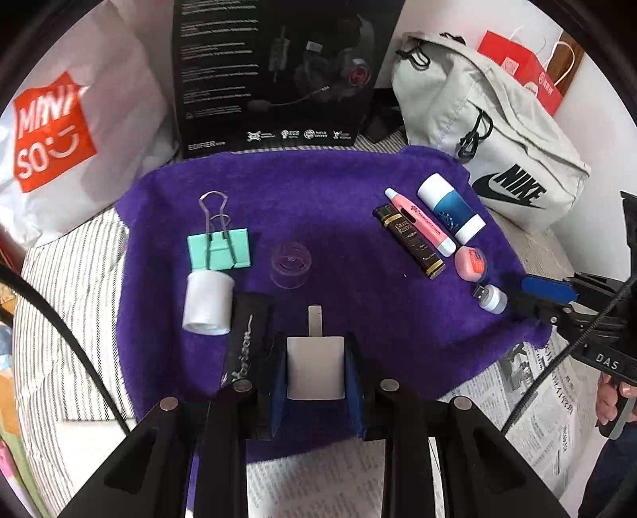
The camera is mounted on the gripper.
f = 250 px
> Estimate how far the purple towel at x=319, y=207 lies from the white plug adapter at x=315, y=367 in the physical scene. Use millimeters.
They're about 145 mm apart.
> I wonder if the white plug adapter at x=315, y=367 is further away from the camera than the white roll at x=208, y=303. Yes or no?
no
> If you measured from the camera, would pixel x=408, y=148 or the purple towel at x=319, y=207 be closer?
The purple towel at x=319, y=207, I think.
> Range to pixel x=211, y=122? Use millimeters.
Roughly 193 mm from the viewpoint.
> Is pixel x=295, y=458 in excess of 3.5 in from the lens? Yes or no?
yes
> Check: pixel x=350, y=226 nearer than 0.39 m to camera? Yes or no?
yes
